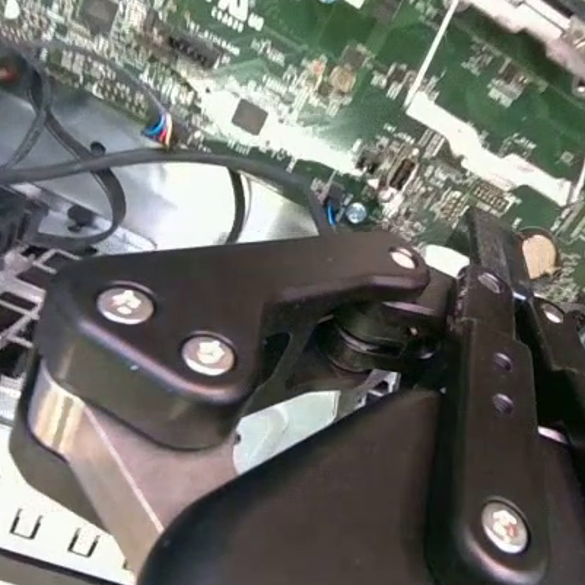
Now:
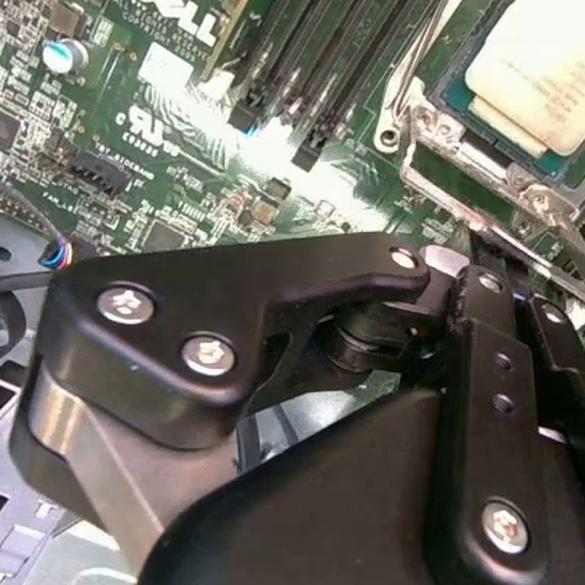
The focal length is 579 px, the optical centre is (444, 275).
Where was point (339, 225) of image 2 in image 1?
[411, 92]
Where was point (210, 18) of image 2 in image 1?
out of view
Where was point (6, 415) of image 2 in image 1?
hidden
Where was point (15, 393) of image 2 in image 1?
hidden
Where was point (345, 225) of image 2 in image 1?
[416, 91]
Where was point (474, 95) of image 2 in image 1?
out of view
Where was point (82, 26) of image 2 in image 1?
out of view
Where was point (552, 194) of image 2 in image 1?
out of view
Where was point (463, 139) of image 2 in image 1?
out of view
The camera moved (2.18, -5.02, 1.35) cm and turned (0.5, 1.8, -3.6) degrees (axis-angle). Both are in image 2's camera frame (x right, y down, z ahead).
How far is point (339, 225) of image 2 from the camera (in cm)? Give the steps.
Same point in image 1: (411, 92)
Lens distortion: small
With the camera's turn undone = (411, 92) rotated by (-0.5, -1.8, 3.6) degrees = (404, 95)
Shift in y = 95 − 225 = -130 px
Pixels from centre = 95 − 275 = -180 px
Depth = (focal length × move down − pixels from centre × move ahead) / shift = (579 × (-5.02) − (-180) × 1.35) / (-130) = (-2906.58 − (-243)) / (-130) = -2663.58 / (-130) = 20.5 cm
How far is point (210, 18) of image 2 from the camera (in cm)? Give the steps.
Same point in image 1: out of view, so can't triangulate
Estimated depth ≈ 17.0 cm
